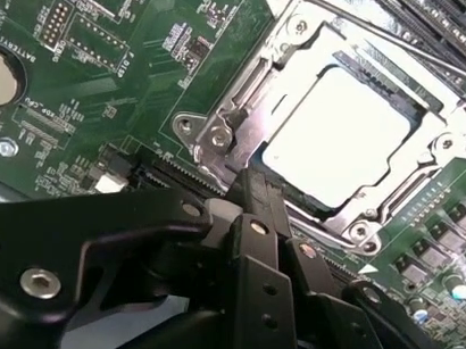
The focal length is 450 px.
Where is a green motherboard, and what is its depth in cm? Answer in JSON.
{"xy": [106, 76], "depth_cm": 16.2}
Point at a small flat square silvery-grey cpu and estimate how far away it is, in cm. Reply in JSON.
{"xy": [338, 138], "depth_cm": 16.4}
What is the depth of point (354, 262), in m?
0.202
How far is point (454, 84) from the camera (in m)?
0.161
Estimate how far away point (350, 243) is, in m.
0.192
